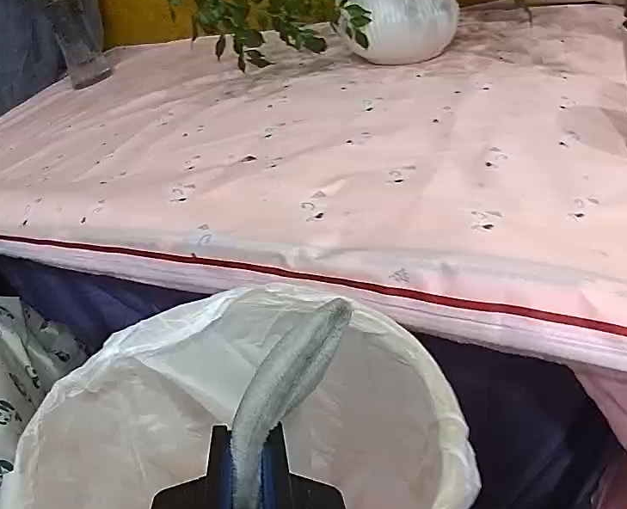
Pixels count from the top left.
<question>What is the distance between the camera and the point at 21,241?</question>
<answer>The point at 21,241 has a depth from the camera of 19.1 inches.</answer>
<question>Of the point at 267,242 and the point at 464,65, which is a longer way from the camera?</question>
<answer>Measured from the camera, the farther of the point at 267,242 and the point at 464,65 is the point at 464,65.</answer>
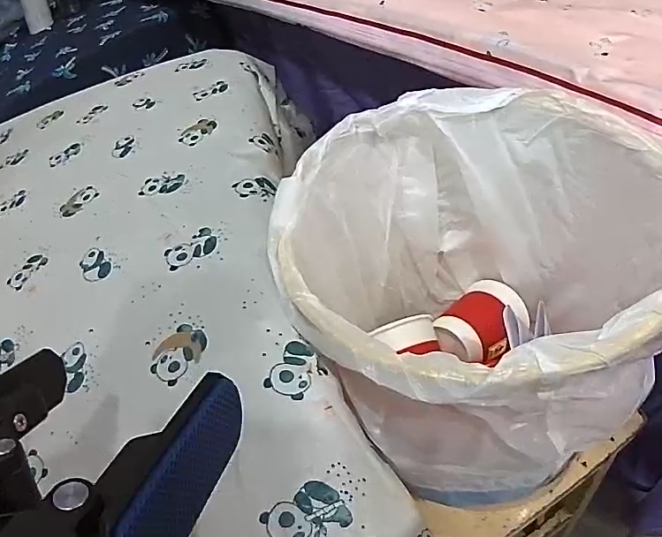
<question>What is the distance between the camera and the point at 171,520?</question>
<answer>The point at 171,520 has a depth from the camera of 3.4 inches.</answer>
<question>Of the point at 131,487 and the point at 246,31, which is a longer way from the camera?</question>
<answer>Measured from the camera, the farther of the point at 131,487 and the point at 246,31 is the point at 246,31.</answer>
